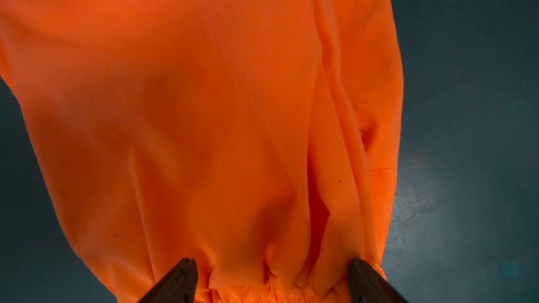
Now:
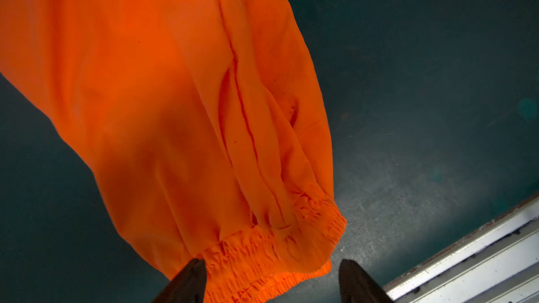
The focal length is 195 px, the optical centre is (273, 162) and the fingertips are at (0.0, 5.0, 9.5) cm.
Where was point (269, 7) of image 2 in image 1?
out of view
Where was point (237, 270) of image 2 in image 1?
out of view
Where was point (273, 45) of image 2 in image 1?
[348, 29]
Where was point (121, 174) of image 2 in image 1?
[77, 152]
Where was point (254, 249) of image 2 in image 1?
out of view
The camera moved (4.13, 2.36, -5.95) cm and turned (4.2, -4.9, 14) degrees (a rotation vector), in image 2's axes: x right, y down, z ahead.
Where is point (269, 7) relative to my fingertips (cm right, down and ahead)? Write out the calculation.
Match in image 1: out of view, so can't triangulate
Depth by eye ≈ 17.9 cm
Right of the camera ≈ -0.4 cm
Down from the camera ≈ -13.3 cm
Offset = (right, down, depth) - fingertips = (-0.4, -13.3, 17.9) - (0.0, 5.0, 9.5) = (-0.4, -18.3, 8.4) cm
Would the fingertips close on that exact spot? no
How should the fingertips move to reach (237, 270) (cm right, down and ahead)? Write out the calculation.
Match in image 1: out of view, so can't triangulate
Depth by eye ≈ 17.5 cm
Right of the camera ≈ -3.2 cm
Down from the camera ≈ 9.1 cm
Offset = (right, down, depth) - fingertips = (-3.2, 9.1, 17.5) - (0.0, 5.0, 9.5) = (-3.2, 4.1, 8.0) cm
Would the fingertips close on that exact spot? no
